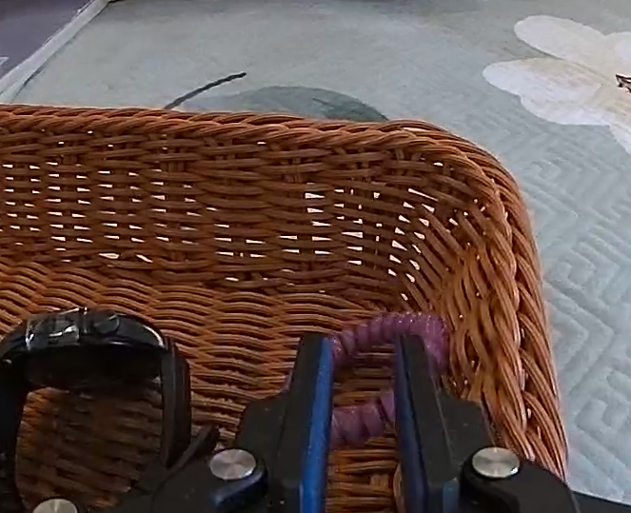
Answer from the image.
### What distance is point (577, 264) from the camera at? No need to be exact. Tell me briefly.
0.23 m.

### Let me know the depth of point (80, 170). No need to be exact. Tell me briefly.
0.21 m, roughly.

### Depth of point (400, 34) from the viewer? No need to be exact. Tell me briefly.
0.38 m.

